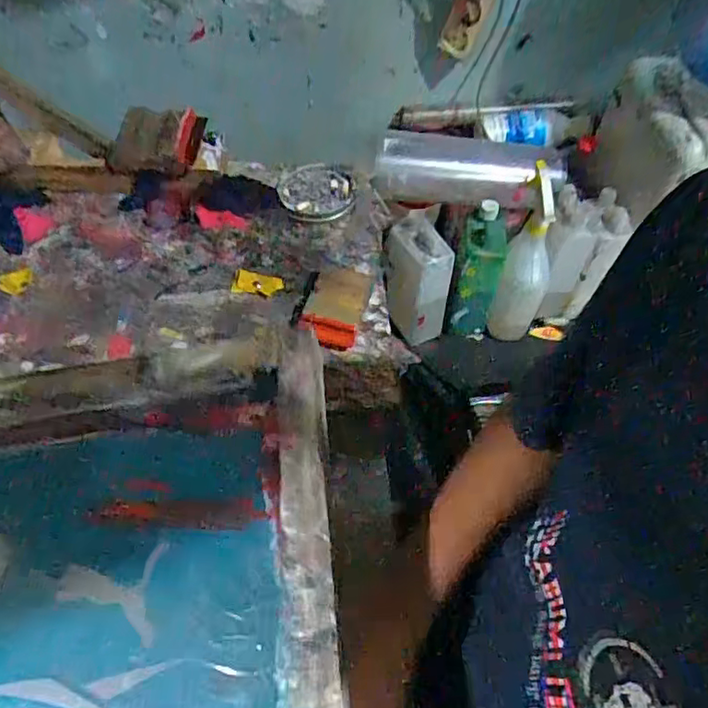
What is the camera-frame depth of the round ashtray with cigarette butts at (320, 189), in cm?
75.6
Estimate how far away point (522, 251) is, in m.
0.864
